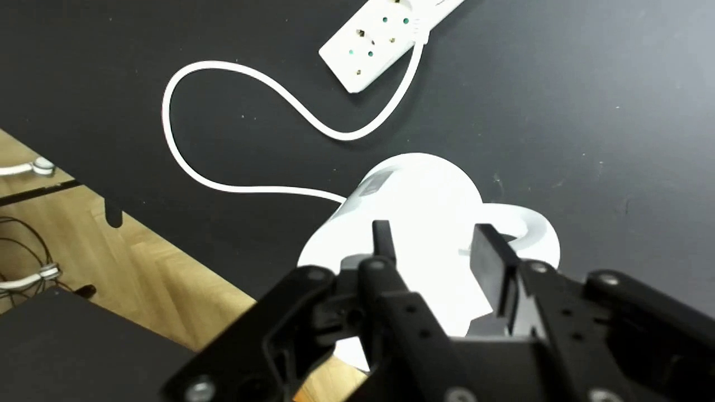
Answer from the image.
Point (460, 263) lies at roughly 25.1 cm from the camera.
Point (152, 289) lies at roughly 161.3 cm from the camera.
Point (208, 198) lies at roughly 50.5 cm from the camera.
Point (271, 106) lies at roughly 44.4 cm from the camera.
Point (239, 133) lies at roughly 46.4 cm from the camera.
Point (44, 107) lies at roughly 53.1 cm from the camera.
